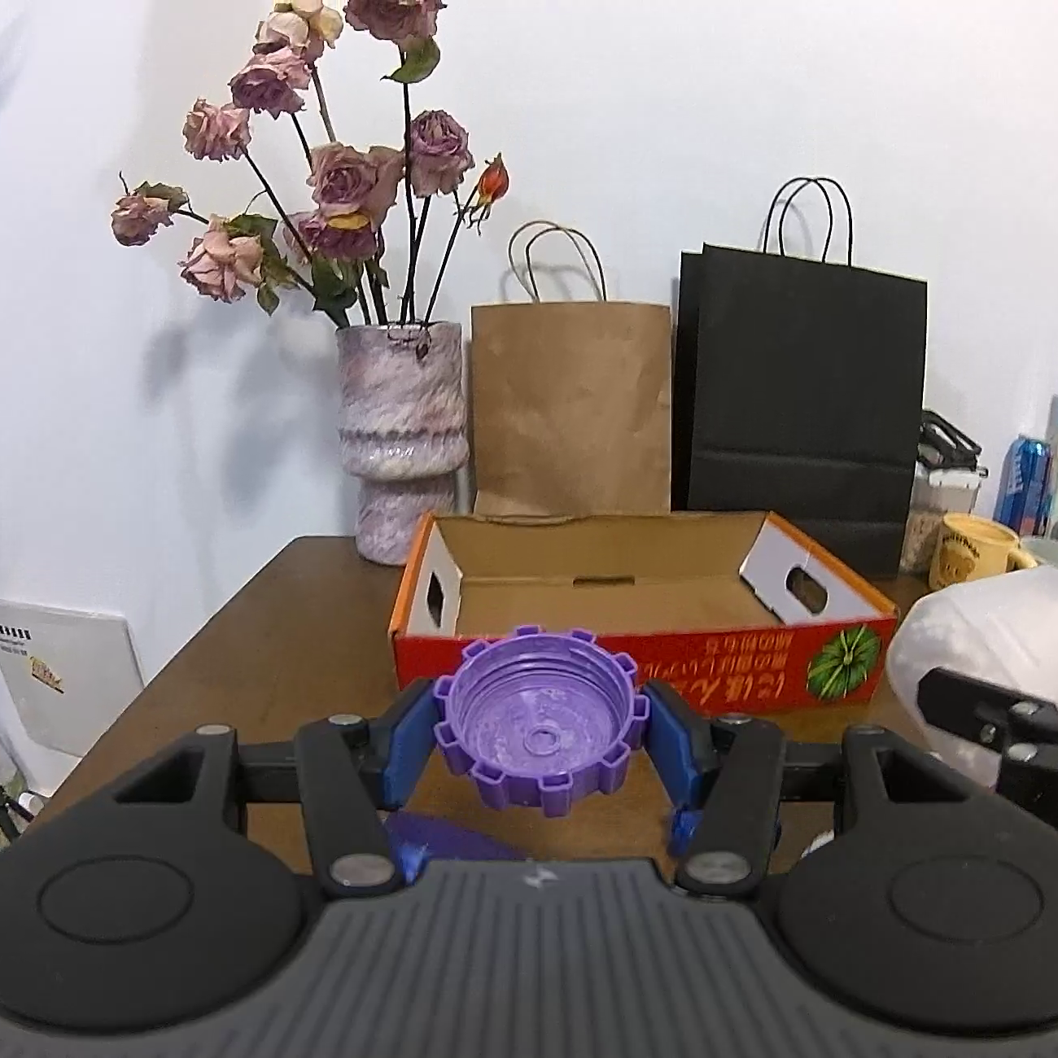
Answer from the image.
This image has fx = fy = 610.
Between the open red cardboard box and the black paper bag near x=799, y=406, the nearer to the camera turns out to be the open red cardboard box.
Between the brown paper bag near x=570, y=406 and the container, the nearer to the camera turns out to be the container.
The purple notched cap has a width of 47 mm.
The range from the camera to the purple notched cap is 148 mm.
The black paper bag near x=799, y=406 and the open red cardboard box near x=709, y=675 are 320 mm apart.
